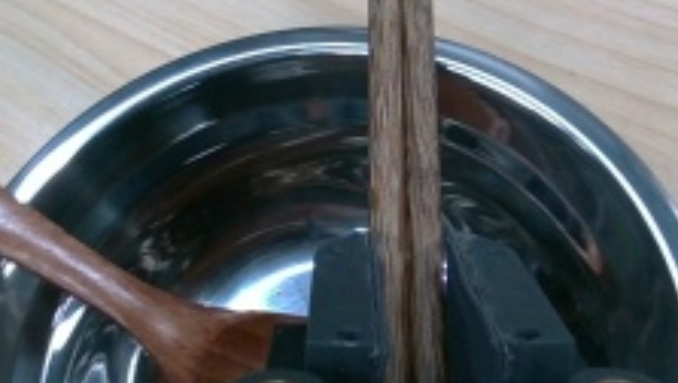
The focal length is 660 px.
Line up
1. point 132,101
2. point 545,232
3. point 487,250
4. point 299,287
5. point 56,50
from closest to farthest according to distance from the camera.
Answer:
point 487,250
point 545,232
point 132,101
point 299,287
point 56,50

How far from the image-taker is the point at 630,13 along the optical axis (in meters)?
0.203

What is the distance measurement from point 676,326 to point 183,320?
8.6 cm

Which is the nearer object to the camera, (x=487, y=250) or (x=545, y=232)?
(x=487, y=250)

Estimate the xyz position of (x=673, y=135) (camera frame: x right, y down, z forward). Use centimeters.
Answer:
(9.1, -1.5, 18.0)

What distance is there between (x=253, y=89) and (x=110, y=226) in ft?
0.136

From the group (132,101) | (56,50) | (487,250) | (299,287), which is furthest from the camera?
(56,50)

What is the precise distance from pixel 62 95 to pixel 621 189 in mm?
165

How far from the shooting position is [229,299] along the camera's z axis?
0.158 m

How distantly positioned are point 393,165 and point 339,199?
0.201 ft

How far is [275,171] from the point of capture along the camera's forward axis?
15.4cm

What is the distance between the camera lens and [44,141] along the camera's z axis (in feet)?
0.654

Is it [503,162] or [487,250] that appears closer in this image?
[487,250]

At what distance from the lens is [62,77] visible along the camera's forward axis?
0.211 m

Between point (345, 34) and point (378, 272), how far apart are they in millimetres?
65

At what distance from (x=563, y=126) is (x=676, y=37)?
9.7 cm

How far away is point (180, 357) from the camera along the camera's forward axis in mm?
120

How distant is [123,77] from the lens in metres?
0.209

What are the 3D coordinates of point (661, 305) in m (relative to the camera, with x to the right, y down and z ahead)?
(0.054, 0.019, 0.109)

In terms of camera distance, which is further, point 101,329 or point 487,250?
point 101,329

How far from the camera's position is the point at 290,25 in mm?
213

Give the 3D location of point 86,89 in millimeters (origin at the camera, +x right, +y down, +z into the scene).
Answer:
(-77, -31, 207)

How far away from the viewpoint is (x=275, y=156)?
15.2 centimetres
